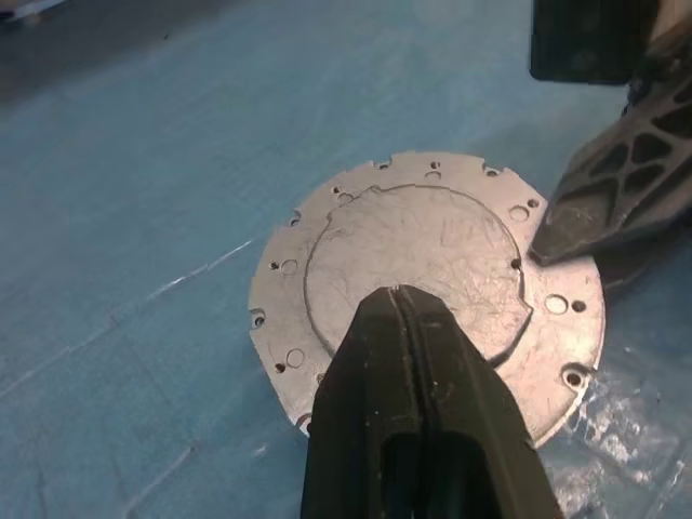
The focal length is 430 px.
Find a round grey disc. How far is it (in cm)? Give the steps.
Location: (443, 224)
Opposite edges: (252, 284), (602, 305)
Size in pixels = sqrt((602 - 252)^2 + (305 - 284)^2) = 351 px
Actual size: about 9.2 cm
Distance from the camera = focal length * actual size / size in pixels = 430 * 9.2 / 351 = 11.3 cm
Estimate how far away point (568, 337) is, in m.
0.10
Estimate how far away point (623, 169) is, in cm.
11.4
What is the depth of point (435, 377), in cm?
6.6
